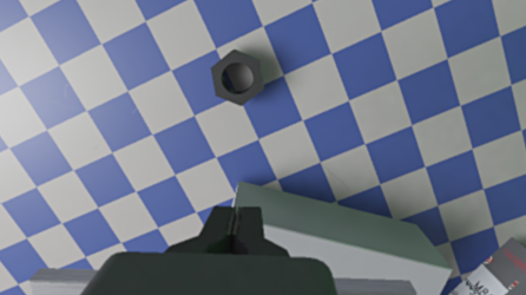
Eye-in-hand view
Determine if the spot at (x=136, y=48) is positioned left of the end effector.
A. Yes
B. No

A.

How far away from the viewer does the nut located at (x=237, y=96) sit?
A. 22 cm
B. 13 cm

A.

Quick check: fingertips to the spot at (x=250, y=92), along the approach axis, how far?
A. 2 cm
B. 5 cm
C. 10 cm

C.

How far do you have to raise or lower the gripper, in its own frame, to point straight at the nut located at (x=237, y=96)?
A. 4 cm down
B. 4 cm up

B.

